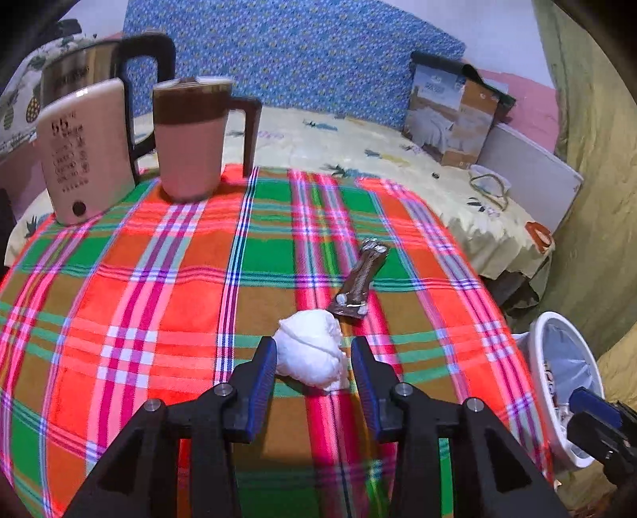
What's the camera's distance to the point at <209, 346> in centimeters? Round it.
Approximately 14 cm

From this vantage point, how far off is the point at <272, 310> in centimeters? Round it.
Approximately 16 cm

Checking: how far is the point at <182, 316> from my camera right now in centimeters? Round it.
Approximately 15 cm

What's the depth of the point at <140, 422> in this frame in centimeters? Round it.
Approximately 5 cm

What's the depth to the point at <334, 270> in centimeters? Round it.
Approximately 20 cm

